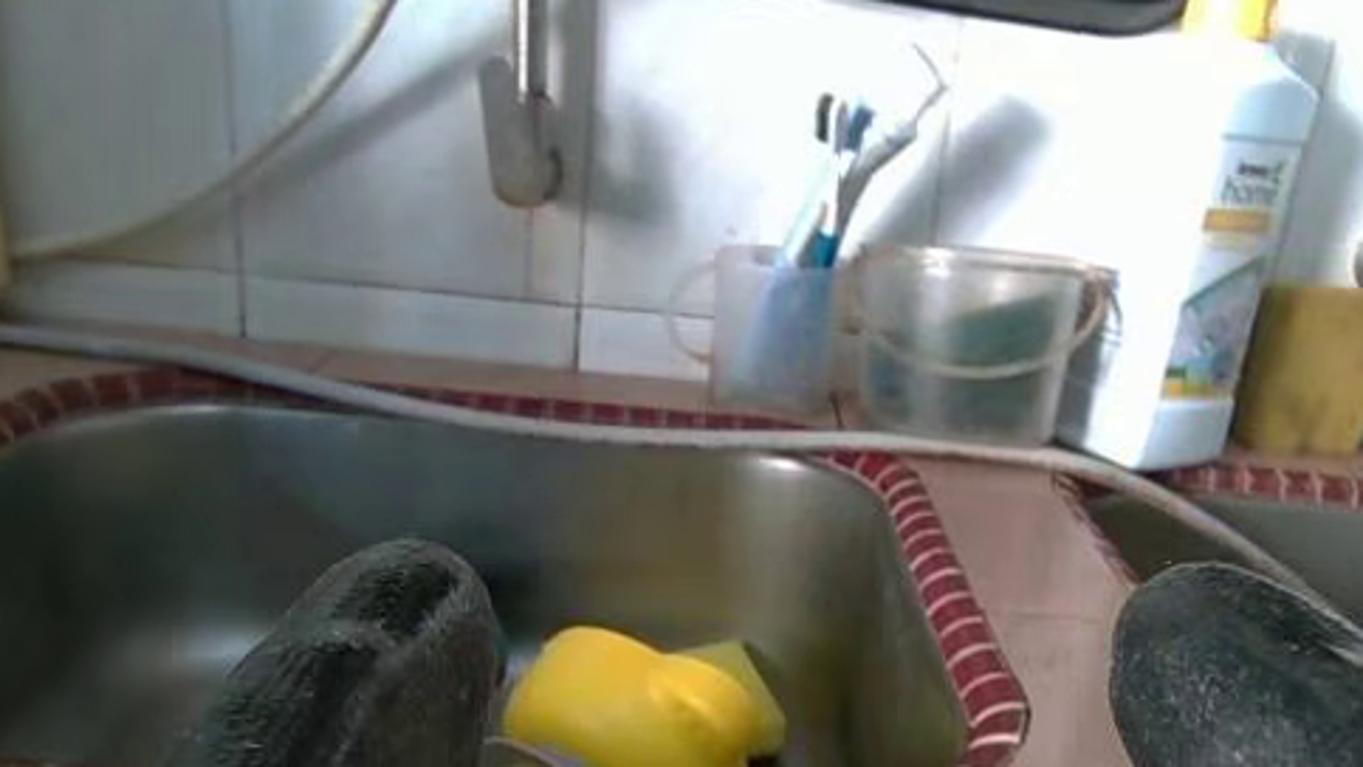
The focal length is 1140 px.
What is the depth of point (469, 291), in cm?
62.8
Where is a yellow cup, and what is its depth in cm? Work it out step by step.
Pixel: (658, 723)
Endpoints: (516, 686), (747, 763)
Apparent size = sqrt((747 - 516)**2 + (763 - 686)**2) = 243 px
Real size ~ 10.1 cm
Distance from the camera = focal length * real size / apparent size = 1140 * 10.1 / 243 = 47.4 cm
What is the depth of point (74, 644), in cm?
52.9
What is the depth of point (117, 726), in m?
0.534
